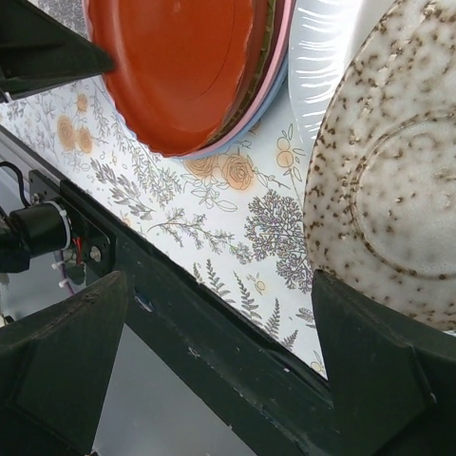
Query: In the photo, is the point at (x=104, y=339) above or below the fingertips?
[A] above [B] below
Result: B
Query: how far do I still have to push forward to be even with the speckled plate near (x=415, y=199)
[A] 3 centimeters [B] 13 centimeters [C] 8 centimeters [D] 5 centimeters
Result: A
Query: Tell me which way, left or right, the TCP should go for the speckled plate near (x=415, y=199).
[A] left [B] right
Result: B
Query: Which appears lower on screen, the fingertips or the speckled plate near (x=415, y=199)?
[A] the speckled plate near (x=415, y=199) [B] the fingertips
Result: B
